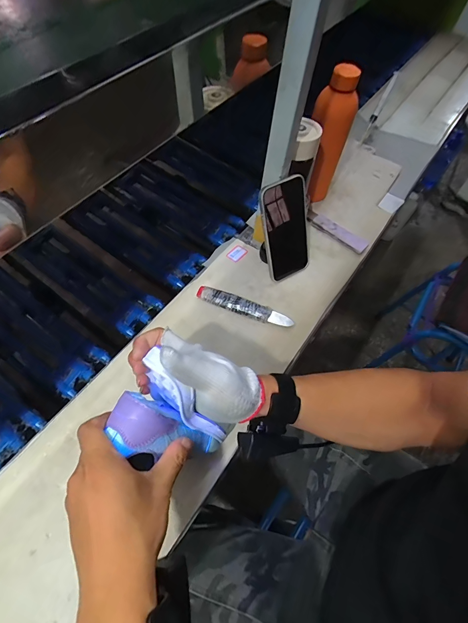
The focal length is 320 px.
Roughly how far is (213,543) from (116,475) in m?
0.383

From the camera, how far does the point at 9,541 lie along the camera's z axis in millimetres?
353

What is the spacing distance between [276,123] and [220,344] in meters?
0.320

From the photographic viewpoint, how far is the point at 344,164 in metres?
0.784

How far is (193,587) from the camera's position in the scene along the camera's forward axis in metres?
0.467

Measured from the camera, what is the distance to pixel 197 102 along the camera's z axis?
0.499 metres

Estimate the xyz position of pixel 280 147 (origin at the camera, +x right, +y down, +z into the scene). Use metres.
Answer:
(0.064, -0.225, 0.452)

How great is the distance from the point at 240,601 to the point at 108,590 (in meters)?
0.342

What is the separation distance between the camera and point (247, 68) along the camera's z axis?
0.599 meters

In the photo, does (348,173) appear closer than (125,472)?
No

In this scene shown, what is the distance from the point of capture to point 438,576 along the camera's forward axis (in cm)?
25.2

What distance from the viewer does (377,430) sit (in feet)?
1.189

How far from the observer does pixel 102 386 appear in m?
0.454

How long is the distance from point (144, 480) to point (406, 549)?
252mm

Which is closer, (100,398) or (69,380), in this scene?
(100,398)

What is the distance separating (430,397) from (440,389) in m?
0.014

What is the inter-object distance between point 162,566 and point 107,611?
69mm

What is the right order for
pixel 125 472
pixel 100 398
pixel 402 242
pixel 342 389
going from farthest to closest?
pixel 402 242, pixel 100 398, pixel 342 389, pixel 125 472

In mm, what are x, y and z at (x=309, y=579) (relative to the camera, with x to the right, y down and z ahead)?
(108, 385, 436)

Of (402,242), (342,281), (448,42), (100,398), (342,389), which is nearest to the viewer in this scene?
(342,389)

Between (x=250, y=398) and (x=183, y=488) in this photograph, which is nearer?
(x=250, y=398)

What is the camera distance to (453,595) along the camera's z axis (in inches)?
9.37

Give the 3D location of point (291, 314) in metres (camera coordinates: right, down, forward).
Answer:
(0.096, 0.006, 0.530)
